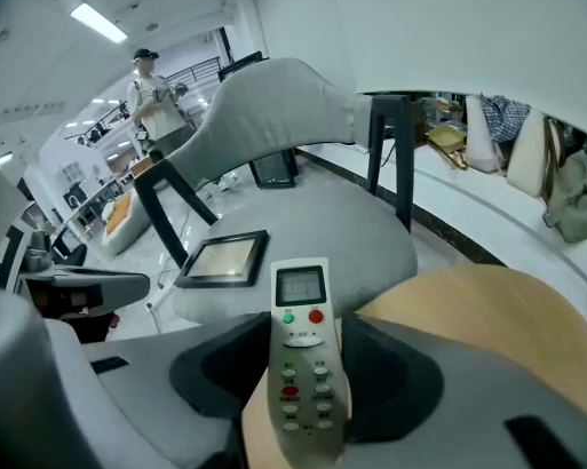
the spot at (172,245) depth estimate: 13.3 inches
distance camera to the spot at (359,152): 38.1 inches
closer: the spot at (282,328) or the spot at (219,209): the spot at (282,328)
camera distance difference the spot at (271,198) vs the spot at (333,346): 14.4 inches
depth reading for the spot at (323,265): 4.6 inches
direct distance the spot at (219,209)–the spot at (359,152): 48.9 inches
